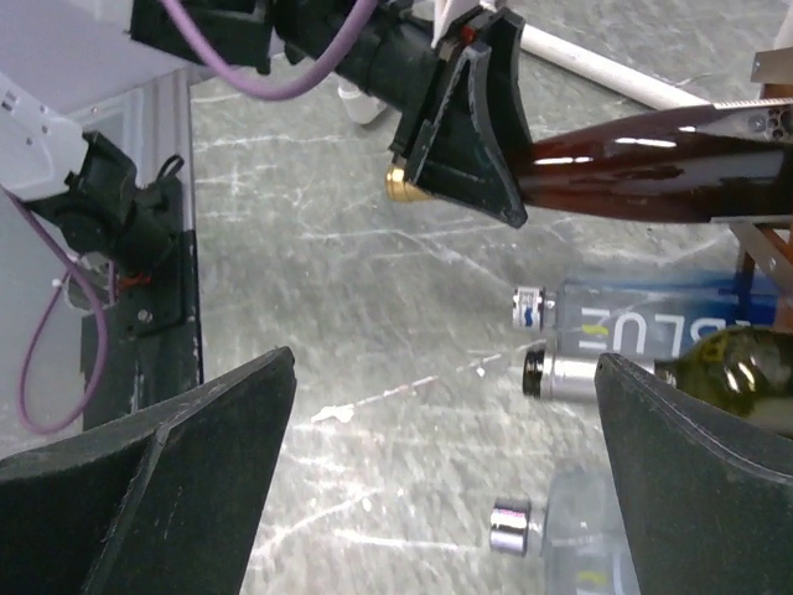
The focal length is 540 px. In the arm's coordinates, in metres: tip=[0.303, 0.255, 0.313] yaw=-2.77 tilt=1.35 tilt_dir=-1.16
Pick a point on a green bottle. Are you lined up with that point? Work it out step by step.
Green bottle: pixel (734, 366)
Going straight down, the gripper lands at: (526, 498)
Error right in the picture ≈ 0.117 m
Error up in the picture ≈ 0.039 m
Picture right, in the arm's axes = (cos(yaw), sin(yaw)) = (cos(-2.77), sin(-2.77)) = (-0.932, -0.363)
Picture up, in the arm's axes = (-sin(yaw), cos(yaw)) = (0.363, -0.932)
Move = error right · picture right + error up · picture up = 0.117 · (-0.932, -0.363) + 0.039 · (0.363, -0.932) = (-0.095, -0.079) m
Target = tip + move = (0.303, 0.255) + (-0.095, -0.079) = (0.208, 0.176) m
Length of the move = √((-0.095)² + (-0.079)²) = 0.124 m
Lined up (within 0.02 m)? 0.124 ≥ 0.02, so no
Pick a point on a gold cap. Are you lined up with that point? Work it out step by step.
Gold cap: pixel (399, 184)
Going straight down, the gripper lands at: (526, 498)
Error right in the picture ≈ -0.070 m
Error up in the picture ≈ 0.197 m
Picture right, in the arm's axes = (cos(yaw), sin(yaw)) = (cos(-2.77), sin(-2.77)) = (-0.932, -0.363)
Picture up, in the arm's axes = (-sin(yaw), cos(yaw)) = (0.363, -0.932)
Move = error right · picture right + error up · picture up = -0.070 · (-0.932, -0.363) + 0.197 · (0.363, -0.932) = (0.137, -0.158) m
Target = tip + move = (0.303, 0.255) + (0.137, -0.158) = (0.440, 0.097) m
Length of the move = √(0.137² + (-0.158)²) = 0.209 m
Lined up (within 0.02 m)? 0.209 ≥ 0.02, so no
